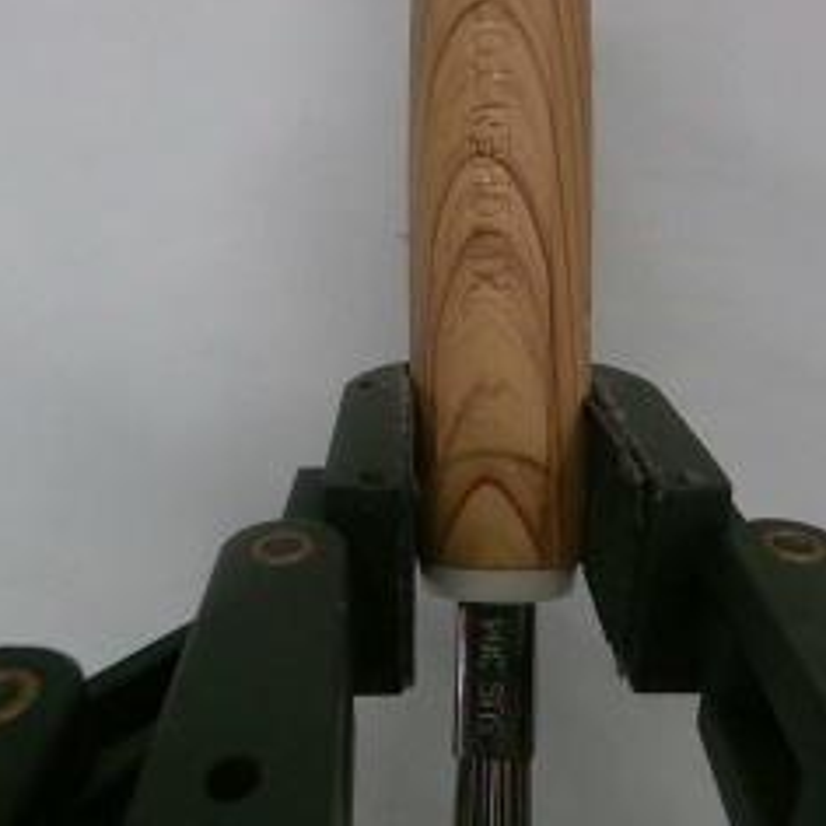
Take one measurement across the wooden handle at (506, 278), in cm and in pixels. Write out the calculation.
Physical size ≈ 2.1 cm
Endpoints: (414, 278), (589, 278)
Apparent size = 589 - 414 = 175 px
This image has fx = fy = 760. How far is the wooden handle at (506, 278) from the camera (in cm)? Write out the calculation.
Depth = focal length × physical size / apparent size = 760 × 2.1 / 175 = 9.1 cm
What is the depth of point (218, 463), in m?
0.13
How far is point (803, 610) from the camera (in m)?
0.06
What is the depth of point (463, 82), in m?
0.09
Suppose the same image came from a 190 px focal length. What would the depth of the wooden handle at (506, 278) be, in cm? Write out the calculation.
Depth = focal length × physical size / apparent size = 190 × 2.1 / 175 = 2.3 cm
